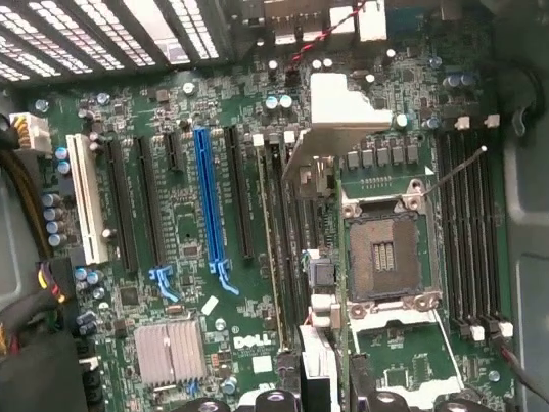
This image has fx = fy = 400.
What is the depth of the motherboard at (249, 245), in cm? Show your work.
Actual size: about 30.3 cm
Edge pixels: (75, 271), (503, 209)
Size in pixels = sqrt((503 - 75)^2 + (271 - 209)^2) = 432 px
Distance from the camera = focal length * actual size / size in pixels = 400 * 30.3 / 432 = 28.1 cm
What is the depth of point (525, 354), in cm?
28.5
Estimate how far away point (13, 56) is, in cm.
22.5
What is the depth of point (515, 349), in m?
0.293
